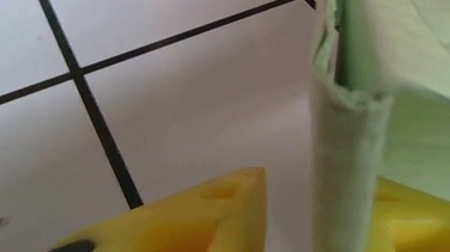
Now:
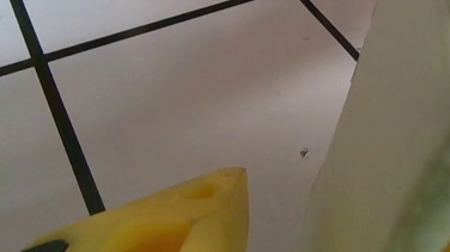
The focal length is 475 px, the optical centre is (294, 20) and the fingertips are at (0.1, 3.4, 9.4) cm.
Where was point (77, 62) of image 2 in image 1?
[110, 74]
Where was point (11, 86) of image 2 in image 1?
[54, 97]
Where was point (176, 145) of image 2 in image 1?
[205, 143]
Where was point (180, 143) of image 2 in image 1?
[208, 142]
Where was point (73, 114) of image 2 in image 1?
[110, 120]
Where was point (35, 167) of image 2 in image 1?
[79, 167]
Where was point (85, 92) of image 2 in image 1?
[120, 100]
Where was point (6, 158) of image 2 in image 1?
[53, 159]
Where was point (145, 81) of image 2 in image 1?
[173, 87]
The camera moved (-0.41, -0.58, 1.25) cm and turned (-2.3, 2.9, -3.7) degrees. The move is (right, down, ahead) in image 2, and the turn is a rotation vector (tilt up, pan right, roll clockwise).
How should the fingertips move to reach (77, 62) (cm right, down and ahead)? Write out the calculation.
Match in image 1: (110, 74)
Lens distortion: small
With the camera's turn undone = (110, 74) rotated by (2.3, -2.9, 3.7) degrees = (80, 43)
Parallax in y = 43 - 62 = -19 px
Pixels from centre = 43 - 20 = 23 px
Depth = (focal length × move down - pixels from centre × move ahead) / parallax = (475 × (-0.58) - 23 × 1.25) / (-19) = (-275.5 - 28.75) / (-19) = -304.25 / (-19) = 16.0 cm
Right of the camera = (x - centre x) × depth / focal length = (77 - 294) × 16.0 / 475 = -7.3 cm
Down from the camera = (y - centre y) × depth / focal length = (62 - 20) × 16.0 / 475 = 1.4 cm
From the fingertips = (right, down, depth) - fingertips = (-7.3, 1.4, 16.0) - (0.1, 3.4, 9.4) = (-7.4, -2.0, 6.6) cm
Would closing now pinch that exact spot? no
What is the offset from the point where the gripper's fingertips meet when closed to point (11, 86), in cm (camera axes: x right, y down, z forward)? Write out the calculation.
Match in image 1: (54, 97)
Lens distortion: small
With the camera's turn undone = (54, 97) rotated by (2.3, -2.9, 3.7) degrees = (20, 63)
Parallax in y = 63 - 86 = -23 px
Pixels from centre = 63 - 20 = 43 px
Depth = (focal length × move down - pixels from centre × move ahead) / parallax = (475 × (-0.58) - 43 × 1.25) / (-23) = (-275.5 - 53.75) / (-23) = -329.25 / (-23) = 14.3 cm
Right of the camera = (x - centre x) × depth / focal length = (11 - 294) × 14.3 / 475 = -8.5 cm
Down from the camera = (y - centre y) × depth / focal length = (86 - 20) × 14.3 / 475 = 2.0 cm
From the fingertips = (right, down, depth) - fingertips = (-8.5, 2.0, 14.3) - (0.1, 3.4, 9.4) = (-8.6, -1.4, 4.9) cm
Would closing now pinch that exact spot? no
